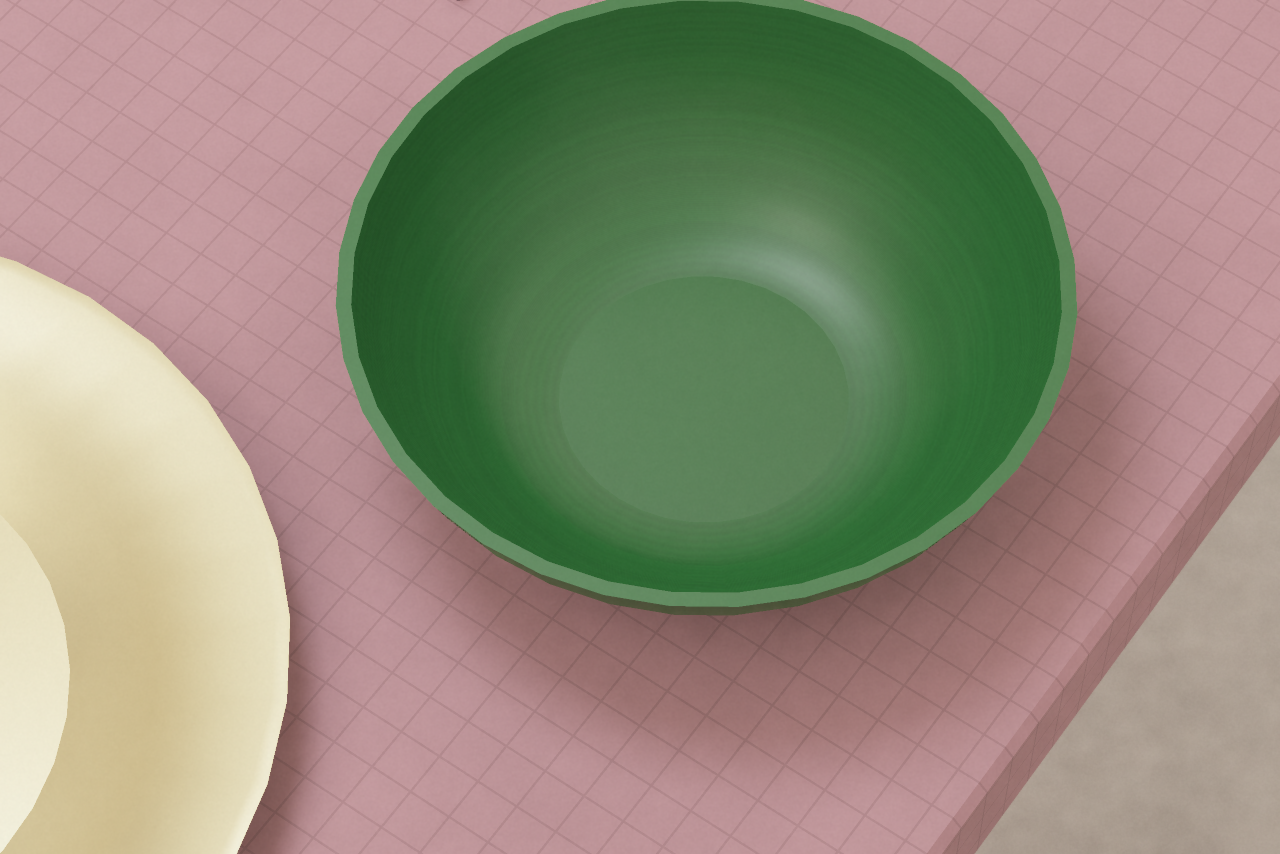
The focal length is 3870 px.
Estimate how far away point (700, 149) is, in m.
0.803
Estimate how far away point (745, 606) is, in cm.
71.5
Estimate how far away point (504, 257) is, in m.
0.793
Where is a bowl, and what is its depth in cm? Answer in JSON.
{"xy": [706, 301], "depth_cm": 79.9}
